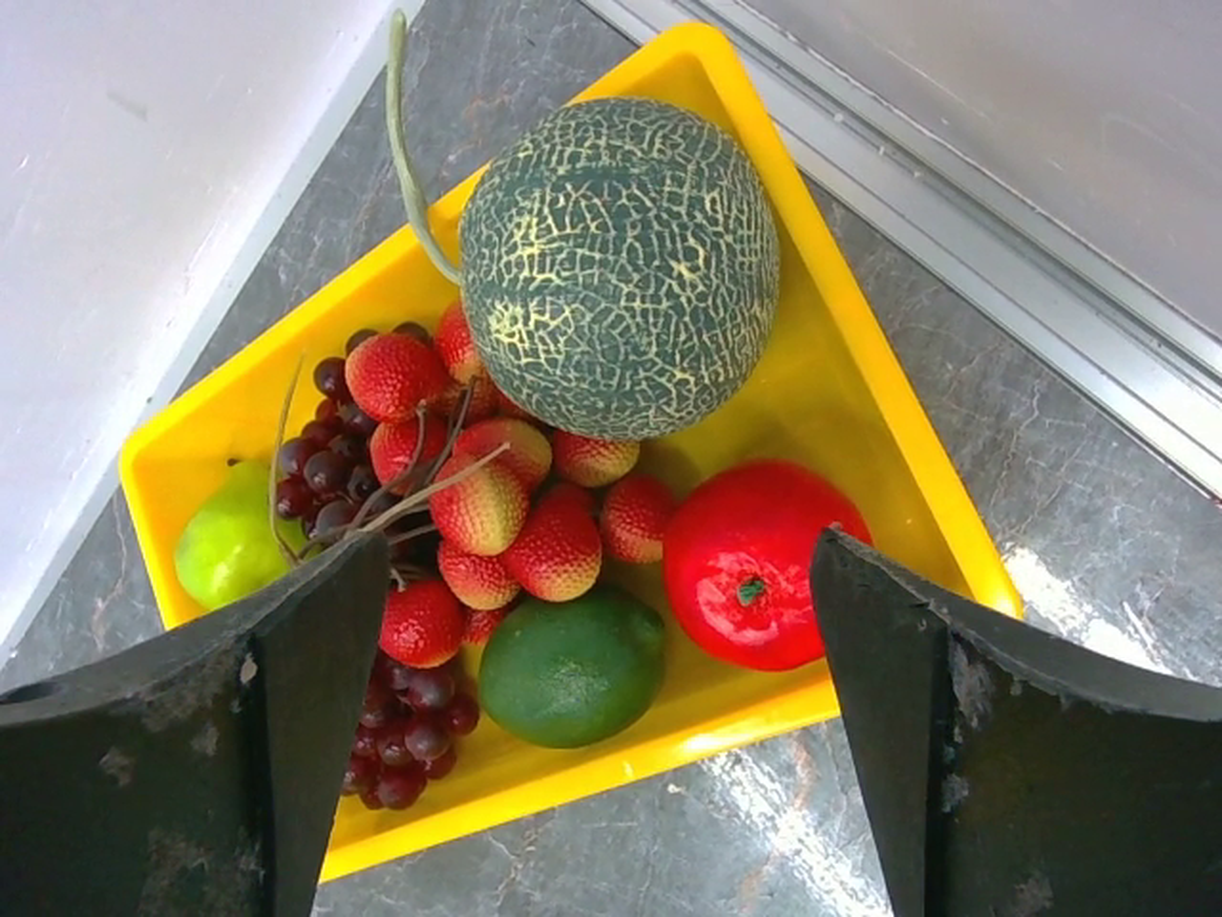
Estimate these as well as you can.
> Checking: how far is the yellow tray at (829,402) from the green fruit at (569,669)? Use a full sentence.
Measured in 3D, the distance from the yellow tray at (829,402) to the green fruit at (569,669) is 14.9 cm.
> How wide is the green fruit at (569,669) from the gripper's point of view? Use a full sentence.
For the green fruit at (569,669), the width is 7.5 cm.
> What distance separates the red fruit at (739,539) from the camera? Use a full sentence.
From where the picture was taken, the red fruit at (739,539) is about 25.0 cm away.
